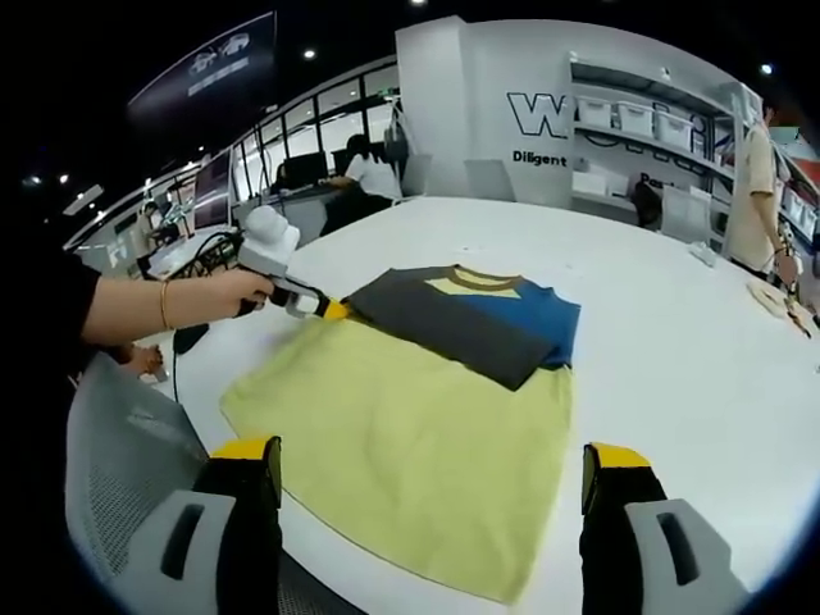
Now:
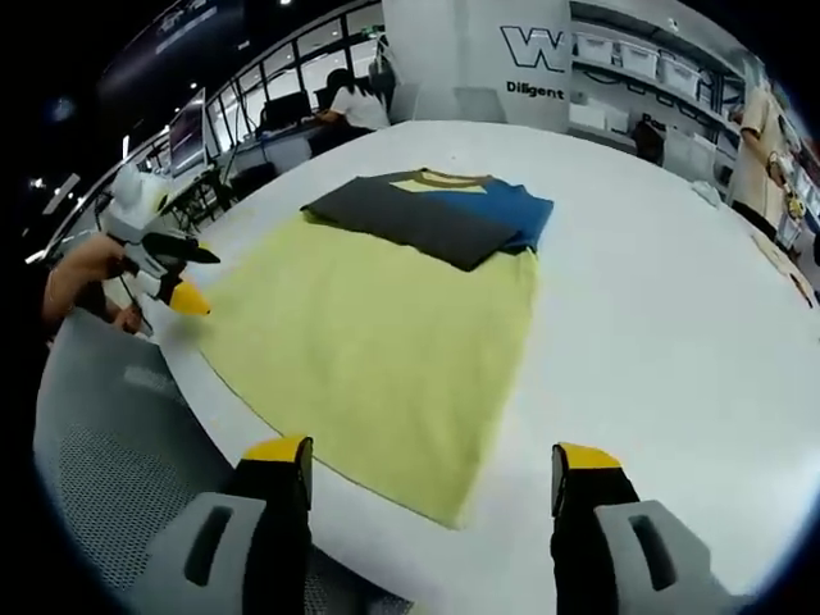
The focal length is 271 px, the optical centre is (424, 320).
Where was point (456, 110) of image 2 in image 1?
[467, 184]
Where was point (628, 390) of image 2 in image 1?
hidden
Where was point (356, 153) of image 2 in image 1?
[378, 233]
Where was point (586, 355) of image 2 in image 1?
hidden
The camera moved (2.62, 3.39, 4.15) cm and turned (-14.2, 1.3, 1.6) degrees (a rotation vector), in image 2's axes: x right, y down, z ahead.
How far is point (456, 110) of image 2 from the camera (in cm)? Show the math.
Match in image 1: (467, 184)
Lens distortion: too large to triangulate
Depth: about 149.9 cm
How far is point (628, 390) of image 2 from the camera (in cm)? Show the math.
Match in image 1: hidden, so can't triangulate
Depth: about 15.2 cm
